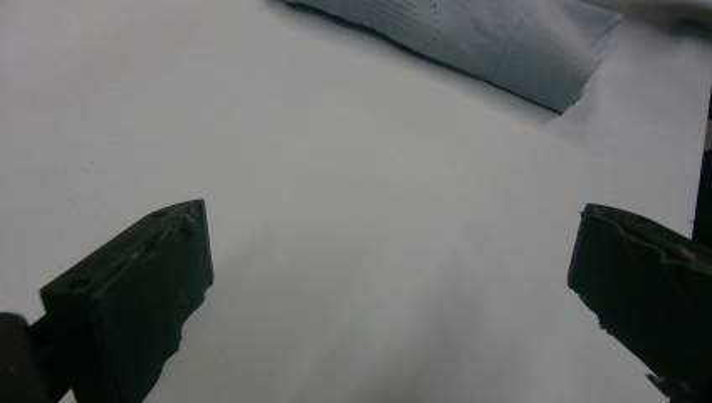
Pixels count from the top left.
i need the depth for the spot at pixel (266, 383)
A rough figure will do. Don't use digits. five inches
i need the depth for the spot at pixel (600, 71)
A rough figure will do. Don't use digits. eleven inches
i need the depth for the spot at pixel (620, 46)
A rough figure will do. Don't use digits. thirteen inches
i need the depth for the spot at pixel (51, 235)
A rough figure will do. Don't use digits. seven inches
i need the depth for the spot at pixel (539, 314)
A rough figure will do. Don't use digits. six inches
